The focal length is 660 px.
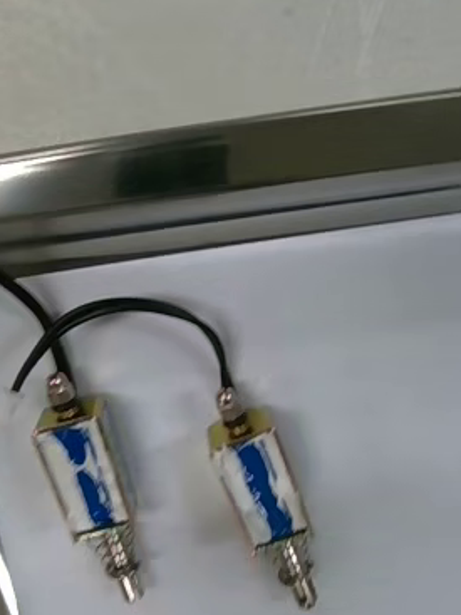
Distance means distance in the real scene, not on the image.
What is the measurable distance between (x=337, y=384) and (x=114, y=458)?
55 mm

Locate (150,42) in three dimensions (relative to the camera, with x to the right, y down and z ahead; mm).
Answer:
(-17, -55, 144)

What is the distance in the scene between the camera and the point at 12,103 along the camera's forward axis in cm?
14.3

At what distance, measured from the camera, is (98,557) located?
160mm

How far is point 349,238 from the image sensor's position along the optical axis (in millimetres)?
153

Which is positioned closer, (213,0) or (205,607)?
(213,0)

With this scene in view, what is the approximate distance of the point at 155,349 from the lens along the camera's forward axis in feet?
0.50

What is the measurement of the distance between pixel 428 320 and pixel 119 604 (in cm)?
10.5

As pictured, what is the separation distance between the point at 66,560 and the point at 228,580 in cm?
4.2

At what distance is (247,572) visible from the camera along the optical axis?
0.16m

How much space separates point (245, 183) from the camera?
119 millimetres

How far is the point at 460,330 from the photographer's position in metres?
0.16

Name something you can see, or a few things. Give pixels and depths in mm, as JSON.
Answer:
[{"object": "metal tray", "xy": [292, 160], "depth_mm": 120}]

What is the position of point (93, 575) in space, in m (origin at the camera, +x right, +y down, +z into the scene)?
(-0.035, 0.069, 0.160)

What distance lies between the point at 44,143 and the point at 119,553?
0.310 feet

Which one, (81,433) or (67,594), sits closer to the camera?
(81,433)

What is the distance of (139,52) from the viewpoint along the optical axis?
144mm
